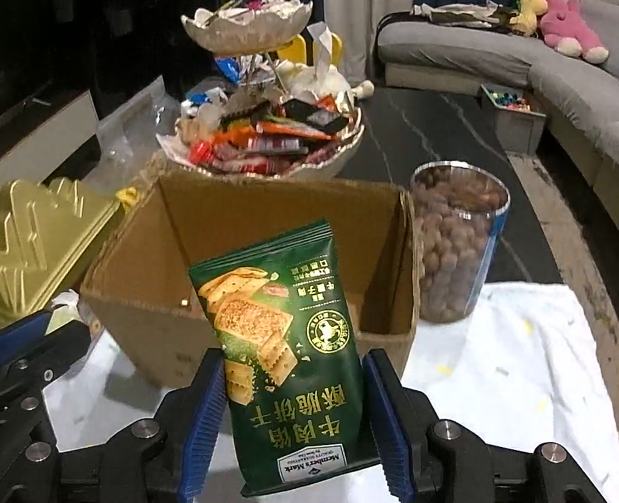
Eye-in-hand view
[request] Depth reading at the point at x=193, y=397? Round it.
[reply] about 9 centimetres
[request] Report the depth value at the green cracker packet near x=290, y=362. Round it.
[reply] about 11 centimetres
[request] Does the box near x=144, y=319 lie farther from the camera than the point at x=119, y=168? (yes/no)
[reply] no
[request] What depth does the camera see the point at x=52, y=216 at? Round it.
[reply] about 33 centimetres
[request] If I'm looking through this camera, how far away is the point at x=292, y=346? Round it.
[reply] about 11 centimetres
[request] What depth does the camera see the point at x=209, y=304 at? Round it.
[reply] about 12 centimetres
